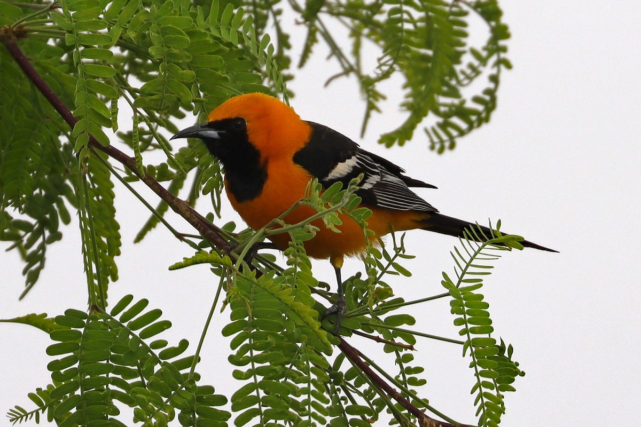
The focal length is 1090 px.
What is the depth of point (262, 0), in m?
0.555
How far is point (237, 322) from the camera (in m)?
0.360
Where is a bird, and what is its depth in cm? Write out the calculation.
Location: (302, 157)
Edges: (187, 128), (552, 250)
Span in pixels = sqrt((552 - 187)**2 + (250 - 128)**2) = 385 px
Physical span ~ 18.7 cm
Depth = focal length * physical span / span in pixels = 1090 * 18.7 / 385 = 52.9 cm
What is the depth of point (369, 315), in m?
0.408
